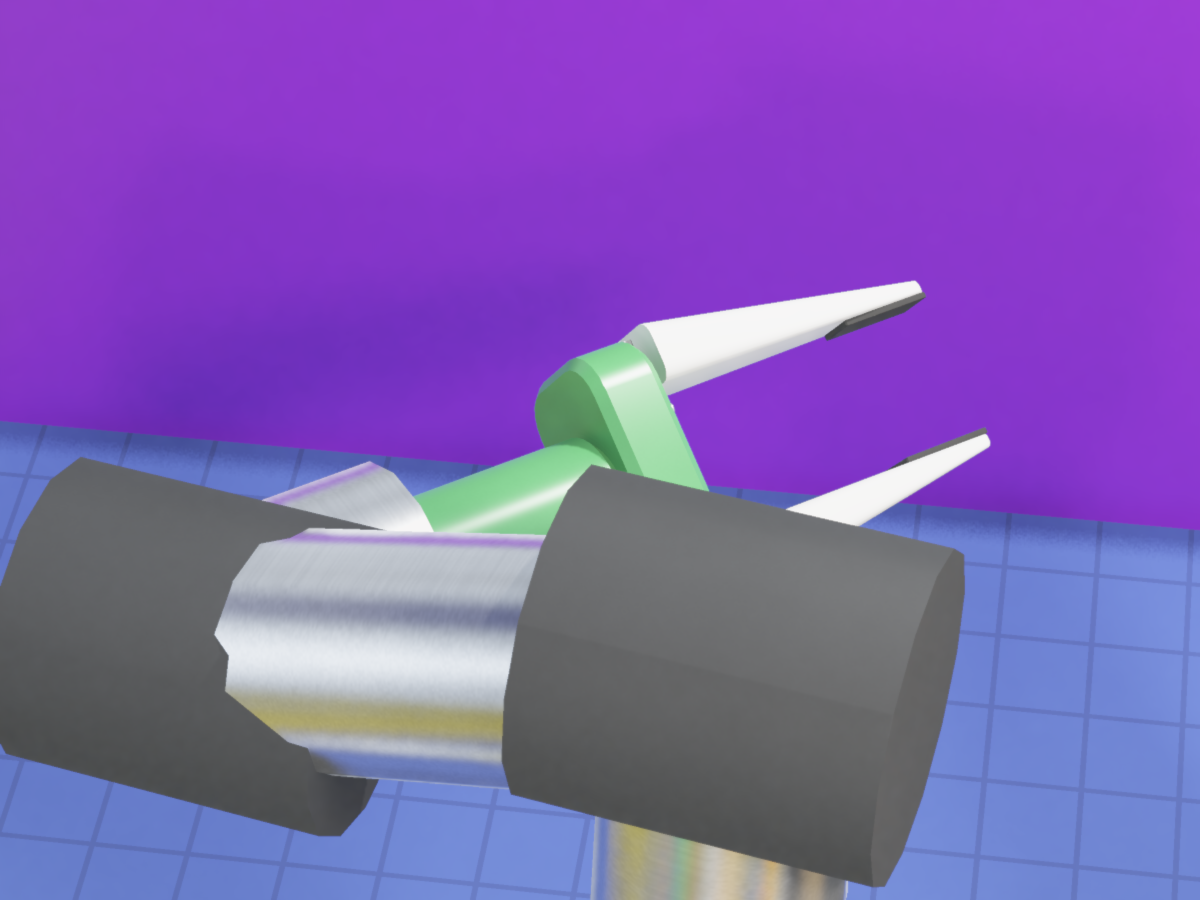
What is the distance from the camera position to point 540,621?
0.99 metres

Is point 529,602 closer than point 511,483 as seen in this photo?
Yes

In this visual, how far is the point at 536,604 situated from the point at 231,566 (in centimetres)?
14.3

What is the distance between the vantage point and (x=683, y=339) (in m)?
1.21

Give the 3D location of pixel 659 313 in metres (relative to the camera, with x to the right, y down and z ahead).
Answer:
(0.026, -0.059, 1.556)

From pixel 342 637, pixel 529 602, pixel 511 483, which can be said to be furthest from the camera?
pixel 511 483

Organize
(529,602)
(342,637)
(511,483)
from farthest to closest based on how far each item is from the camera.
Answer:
(511,483), (342,637), (529,602)

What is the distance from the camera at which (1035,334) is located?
1.53 m

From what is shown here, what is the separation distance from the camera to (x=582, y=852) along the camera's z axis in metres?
1.49

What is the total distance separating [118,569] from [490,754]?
0.14 m

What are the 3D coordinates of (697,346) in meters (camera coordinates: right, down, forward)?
(0.033, -0.035, 1.208)

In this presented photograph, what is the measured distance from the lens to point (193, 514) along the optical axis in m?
1.11

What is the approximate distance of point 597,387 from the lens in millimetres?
1182

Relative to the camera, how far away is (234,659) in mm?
1085

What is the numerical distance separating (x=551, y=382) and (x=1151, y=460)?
1.474 feet

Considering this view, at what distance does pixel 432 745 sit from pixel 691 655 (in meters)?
0.11

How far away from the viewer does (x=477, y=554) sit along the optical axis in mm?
1054

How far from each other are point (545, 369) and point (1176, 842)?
0.34 metres

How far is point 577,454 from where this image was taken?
118.4 cm

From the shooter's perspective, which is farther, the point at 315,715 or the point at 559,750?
the point at 315,715

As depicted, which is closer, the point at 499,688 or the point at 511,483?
the point at 499,688

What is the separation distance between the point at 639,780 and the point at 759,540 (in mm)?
74

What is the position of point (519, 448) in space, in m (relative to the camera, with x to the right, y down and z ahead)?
(-0.036, -0.001, 1.630)
